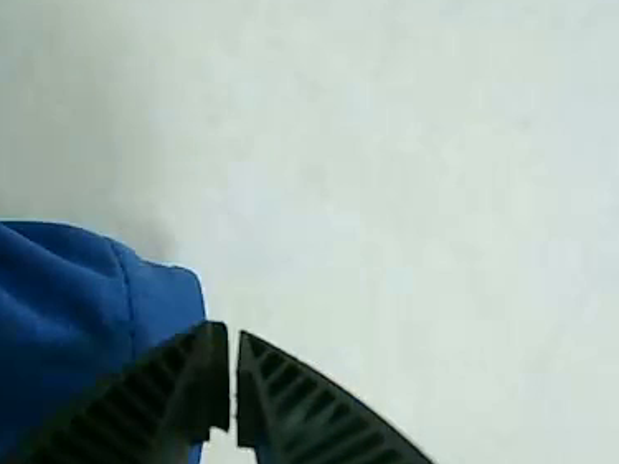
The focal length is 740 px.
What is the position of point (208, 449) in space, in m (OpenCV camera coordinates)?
(-0.023, 0.050, 0.169)

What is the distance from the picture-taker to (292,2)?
0.591ft

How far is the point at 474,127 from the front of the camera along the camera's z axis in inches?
7.83

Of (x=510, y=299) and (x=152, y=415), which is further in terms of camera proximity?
(x=510, y=299)

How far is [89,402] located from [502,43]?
0.486ft

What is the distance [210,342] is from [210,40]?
7.9 centimetres

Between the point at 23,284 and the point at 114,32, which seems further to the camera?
the point at 114,32

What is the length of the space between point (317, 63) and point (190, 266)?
0.06 meters

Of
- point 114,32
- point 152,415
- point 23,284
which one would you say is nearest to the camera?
point 152,415

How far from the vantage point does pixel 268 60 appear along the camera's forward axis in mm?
177

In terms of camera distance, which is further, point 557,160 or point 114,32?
point 557,160

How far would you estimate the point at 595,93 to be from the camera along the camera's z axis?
21.5 centimetres

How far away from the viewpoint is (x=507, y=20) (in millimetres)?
204

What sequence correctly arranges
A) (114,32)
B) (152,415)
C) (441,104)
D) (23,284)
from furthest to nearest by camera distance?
(441,104)
(114,32)
(23,284)
(152,415)

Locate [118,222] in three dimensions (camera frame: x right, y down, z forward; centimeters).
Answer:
(-4.2, -0.2, 16.2)

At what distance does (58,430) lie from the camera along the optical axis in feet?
0.33

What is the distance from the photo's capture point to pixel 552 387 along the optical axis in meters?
0.20

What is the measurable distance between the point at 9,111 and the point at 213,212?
49 mm

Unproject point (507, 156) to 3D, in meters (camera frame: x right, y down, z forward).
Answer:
(0.053, -0.020, 0.203)

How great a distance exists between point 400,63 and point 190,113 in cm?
5.7

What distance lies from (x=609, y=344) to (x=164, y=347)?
142mm

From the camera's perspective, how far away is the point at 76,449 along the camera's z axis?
0.318ft

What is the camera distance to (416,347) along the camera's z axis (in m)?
0.19
